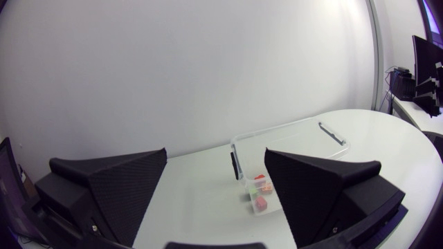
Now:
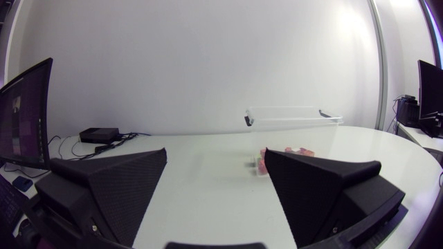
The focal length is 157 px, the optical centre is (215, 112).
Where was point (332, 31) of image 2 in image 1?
[321, 6]
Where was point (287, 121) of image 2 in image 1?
hidden
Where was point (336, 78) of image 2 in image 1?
[329, 60]
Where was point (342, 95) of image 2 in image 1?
[337, 76]
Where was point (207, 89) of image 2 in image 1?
[182, 103]
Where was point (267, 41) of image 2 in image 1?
[246, 30]
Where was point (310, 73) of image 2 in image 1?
[300, 60]
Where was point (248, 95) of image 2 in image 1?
[231, 99]
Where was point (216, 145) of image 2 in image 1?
[205, 168]
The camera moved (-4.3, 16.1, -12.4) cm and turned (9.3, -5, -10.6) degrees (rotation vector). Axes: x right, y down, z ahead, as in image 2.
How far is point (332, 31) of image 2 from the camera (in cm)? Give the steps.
In image 1: (321, 6)
Lens distortion: too large to triangulate
Estimated depth ≈ 70.4 cm
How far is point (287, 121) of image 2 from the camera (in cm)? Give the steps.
In image 1: hidden, so can't triangulate
Estimated depth ≈ 34.8 cm
